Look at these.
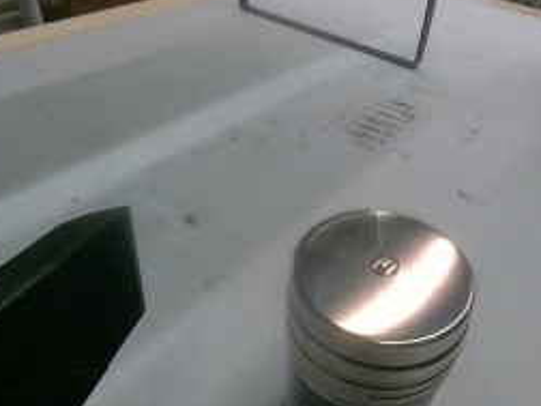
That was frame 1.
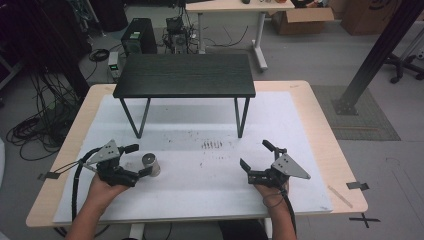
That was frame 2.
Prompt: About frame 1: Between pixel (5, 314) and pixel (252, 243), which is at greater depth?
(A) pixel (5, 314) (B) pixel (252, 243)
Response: B

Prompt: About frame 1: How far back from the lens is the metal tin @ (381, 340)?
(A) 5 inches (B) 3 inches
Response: B

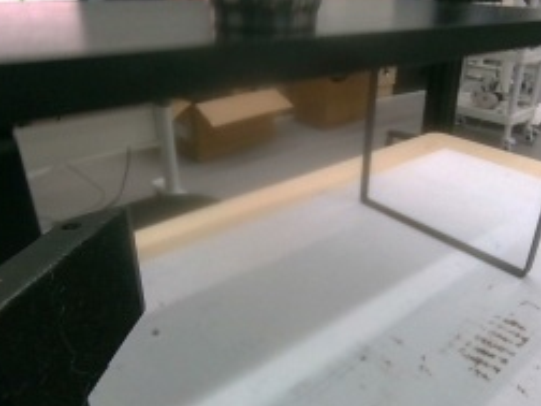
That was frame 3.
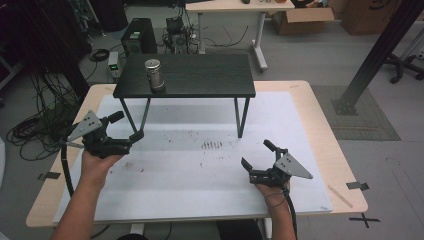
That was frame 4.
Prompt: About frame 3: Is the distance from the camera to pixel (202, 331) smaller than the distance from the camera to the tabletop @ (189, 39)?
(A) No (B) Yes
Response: A

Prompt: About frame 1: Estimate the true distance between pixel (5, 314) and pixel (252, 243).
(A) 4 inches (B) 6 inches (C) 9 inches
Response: B

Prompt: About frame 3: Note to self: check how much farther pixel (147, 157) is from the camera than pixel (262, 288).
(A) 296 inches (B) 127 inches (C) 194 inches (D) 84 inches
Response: D

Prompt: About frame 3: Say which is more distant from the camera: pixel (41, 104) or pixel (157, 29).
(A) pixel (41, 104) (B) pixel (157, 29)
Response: B

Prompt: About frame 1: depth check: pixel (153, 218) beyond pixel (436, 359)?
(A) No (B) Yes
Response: B

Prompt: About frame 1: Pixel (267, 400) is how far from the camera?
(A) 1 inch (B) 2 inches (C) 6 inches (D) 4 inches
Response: C

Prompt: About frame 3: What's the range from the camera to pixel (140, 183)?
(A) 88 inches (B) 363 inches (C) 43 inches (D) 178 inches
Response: A

